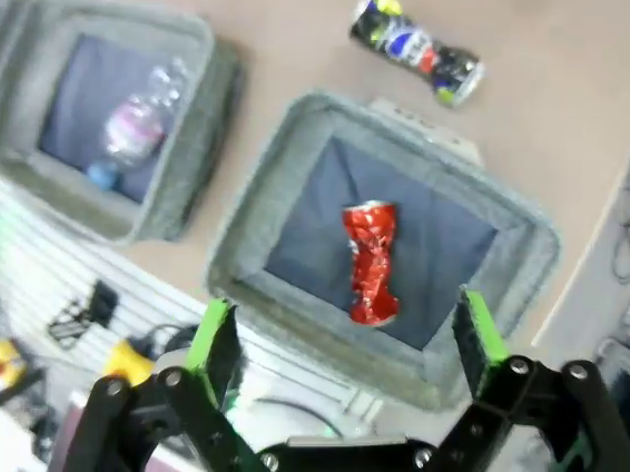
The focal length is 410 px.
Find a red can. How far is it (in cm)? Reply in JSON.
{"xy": [370, 222], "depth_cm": 37.1}
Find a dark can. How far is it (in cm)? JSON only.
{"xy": [453, 70], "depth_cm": 34.9}
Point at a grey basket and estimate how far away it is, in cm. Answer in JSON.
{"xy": [424, 377], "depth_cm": 42.6}
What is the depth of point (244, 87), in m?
0.417
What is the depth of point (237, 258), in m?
0.421
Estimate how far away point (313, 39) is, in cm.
40.6
